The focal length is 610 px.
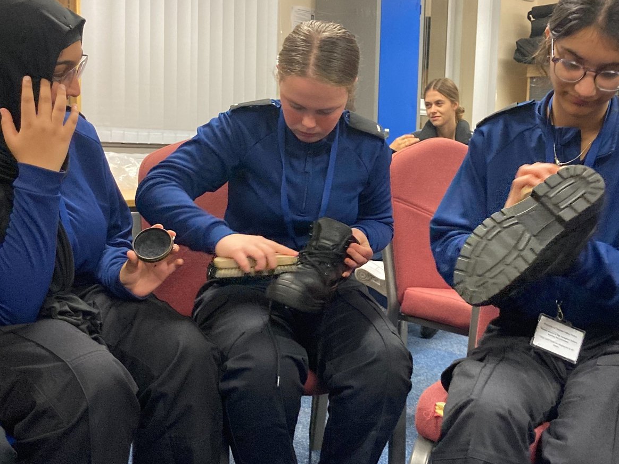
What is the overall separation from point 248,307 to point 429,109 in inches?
102

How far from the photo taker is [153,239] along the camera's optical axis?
1086mm

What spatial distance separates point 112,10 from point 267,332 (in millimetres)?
2160

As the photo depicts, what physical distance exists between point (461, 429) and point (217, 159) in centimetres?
73

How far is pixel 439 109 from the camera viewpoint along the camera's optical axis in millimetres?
3401

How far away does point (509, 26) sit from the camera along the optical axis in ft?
15.2

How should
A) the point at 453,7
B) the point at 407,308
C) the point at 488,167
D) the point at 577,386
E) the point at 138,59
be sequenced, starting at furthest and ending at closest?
the point at 453,7 > the point at 138,59 > the point at 407,308 > the point at 488,167 > the point at 577,386

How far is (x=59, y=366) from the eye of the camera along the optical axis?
0.84 metres

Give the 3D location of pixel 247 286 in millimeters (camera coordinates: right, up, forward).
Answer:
(-124, -109, 1209)

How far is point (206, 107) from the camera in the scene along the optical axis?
312 cm

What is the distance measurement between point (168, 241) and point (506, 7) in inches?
168

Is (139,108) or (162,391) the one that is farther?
(139,108)

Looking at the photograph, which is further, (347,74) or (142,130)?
(142,130)

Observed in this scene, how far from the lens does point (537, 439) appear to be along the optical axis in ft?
2.76

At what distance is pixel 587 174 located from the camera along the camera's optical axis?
78 centimetres

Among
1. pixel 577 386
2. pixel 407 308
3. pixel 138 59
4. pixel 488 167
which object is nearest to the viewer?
pixel 577 386

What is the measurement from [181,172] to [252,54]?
7.13ft

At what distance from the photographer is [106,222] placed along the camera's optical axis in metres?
1.14

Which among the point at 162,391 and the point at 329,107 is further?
the point at 329,107

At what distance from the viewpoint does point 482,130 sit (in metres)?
1.14

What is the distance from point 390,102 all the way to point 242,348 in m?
2.77

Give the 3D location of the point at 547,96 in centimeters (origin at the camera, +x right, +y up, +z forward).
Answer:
(45, 25, 113)

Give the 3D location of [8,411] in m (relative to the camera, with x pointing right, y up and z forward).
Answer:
(-0.41, -0.24, 0.82)
